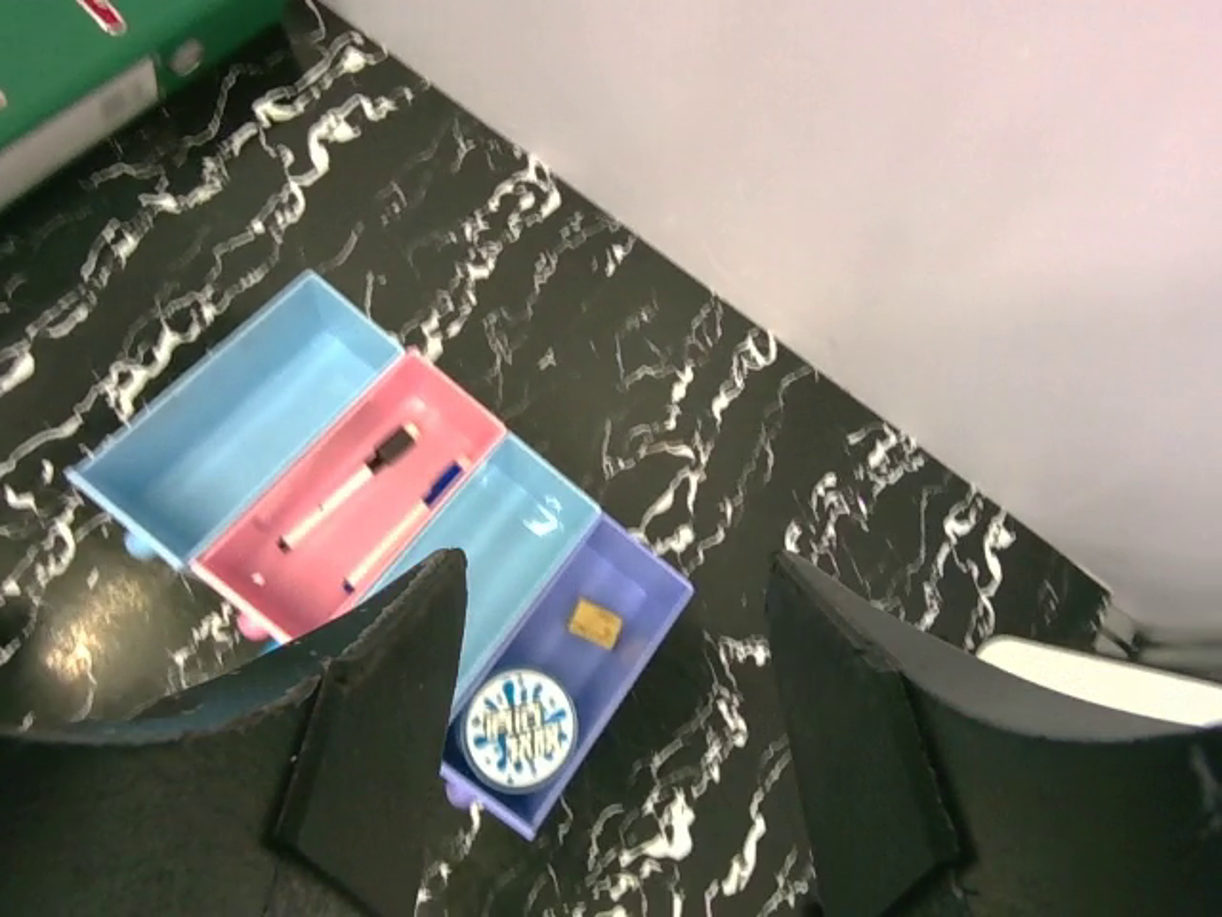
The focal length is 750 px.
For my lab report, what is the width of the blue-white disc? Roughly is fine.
~6 centimetres
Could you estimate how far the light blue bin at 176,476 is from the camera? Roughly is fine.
~45 centimetres
